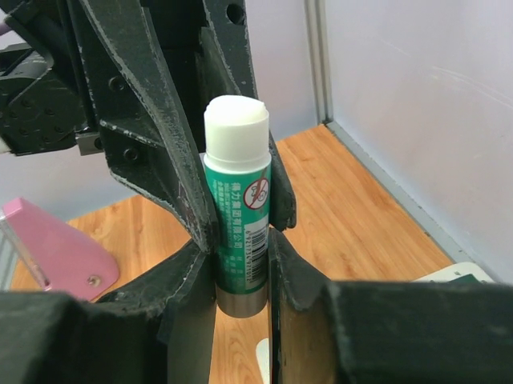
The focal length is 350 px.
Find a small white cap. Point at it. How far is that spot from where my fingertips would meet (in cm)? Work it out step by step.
Where the fingertips would meet: pixel (243, 231), depth ≈ 14.9 cm
Small white cap: pixel (236, 115), depth ≈ 8.8 cm
Forward = object depth - fingertip depth = 8.8 - 14.9 = -6.1 cm
Right of the fingertips ≈ 0.1 cm
Down from the fingertips ≈ -3.7 cm
Total distance = √(forward² + right² + down²) = √((-6.1)² + 0.1² + (-3.7)²) = 7.1 cm
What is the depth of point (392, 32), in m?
0.489
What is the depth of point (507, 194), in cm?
39.4
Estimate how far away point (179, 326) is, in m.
0.073
